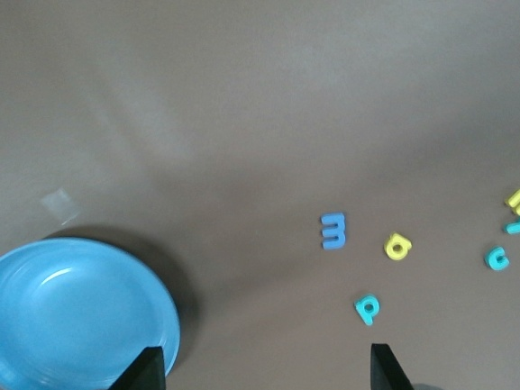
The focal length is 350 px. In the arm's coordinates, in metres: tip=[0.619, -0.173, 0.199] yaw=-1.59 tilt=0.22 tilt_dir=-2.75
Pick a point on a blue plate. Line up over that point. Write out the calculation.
Blue plate: pixel (83, 305)
Going straight down, the gripper lands at: (263, 224)
Error right in the picture ≈ -0.191 m
Error up in the picture ≈ -0.079 m
Picture right, in the arm's axes = (cos(yaw), sin(yaw)) = (cos(-1.59), sin(-1.59)) = (-0.019, -1.000)
Picture up, in the arm's axes = (-sin(yaw), cos(yaw)) = (1.000, -0.019)
Move = error right * picture right + error up * picture up = -0.191 * (-0.019, -1.000) + (-0.079) * (1.000, -0.019) = (-0.075, 0.193) m
Target = tip + move = (0.619, -0.173) + (-0.075, 0.193) = (0.544, 0.020) m
Length of the move = sqrt((-0.075)^2 + 0.193^2) = 0.207 m
Already lined up (within 0.02 m)? 0.207 >= 0.02, so no
